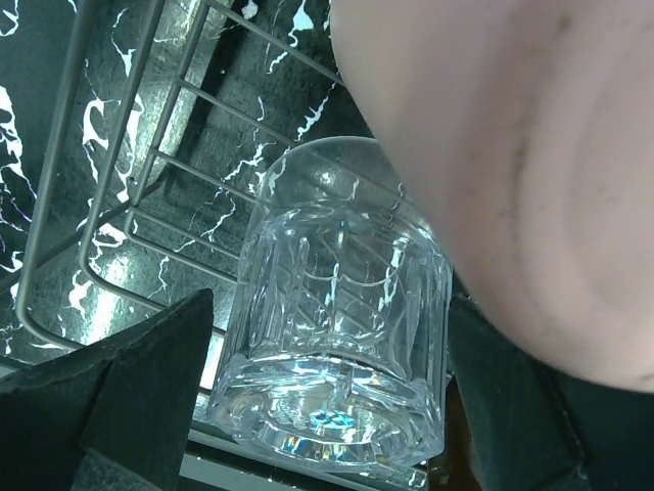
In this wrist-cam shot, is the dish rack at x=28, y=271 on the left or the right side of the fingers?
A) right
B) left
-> B) left
